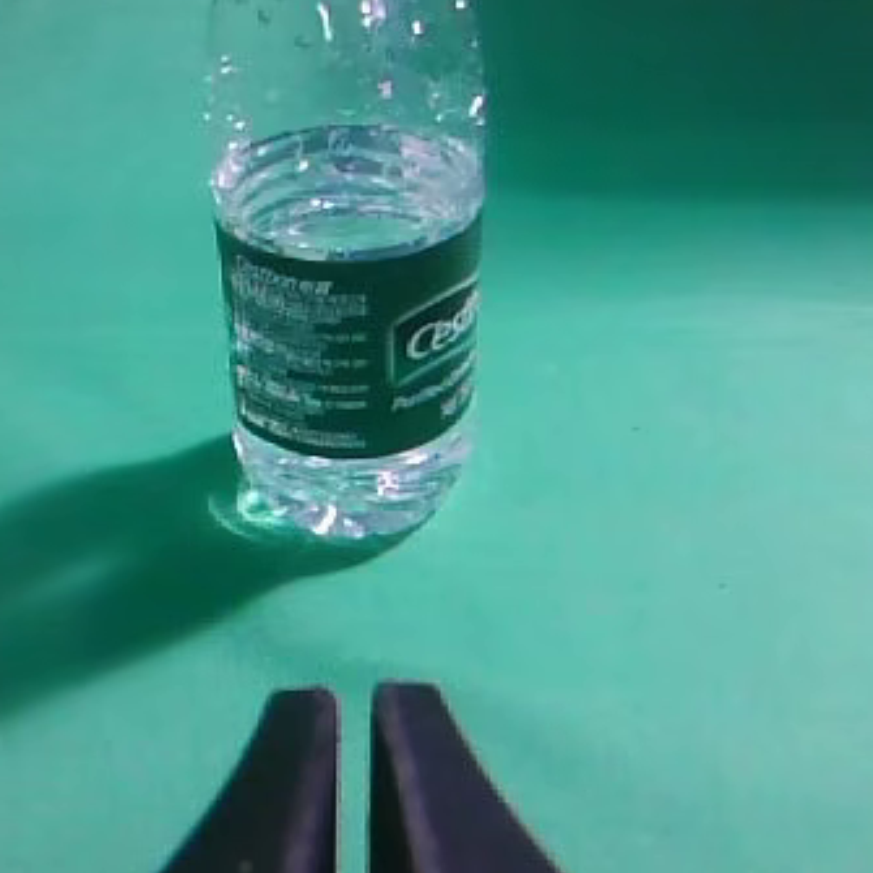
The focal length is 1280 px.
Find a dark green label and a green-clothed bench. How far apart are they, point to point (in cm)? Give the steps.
Dark green label: pixel (350, 353), depth ≈ 27.9 cm
Green-clothed bench: pixel (806, 650), depth ≈ 29.3 cm
Gap across the image ≈ 12.3 cm
Depth gap = 29.3 - 27.9 = 1.4 cm
Distance = sqrt(gap across the image^2 + depth gap^2) = sqrt(12.3^2 + 1.4^2) = 12.4 cm
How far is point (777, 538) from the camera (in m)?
0.320
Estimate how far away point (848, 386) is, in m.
0.366
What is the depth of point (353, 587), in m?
0.310
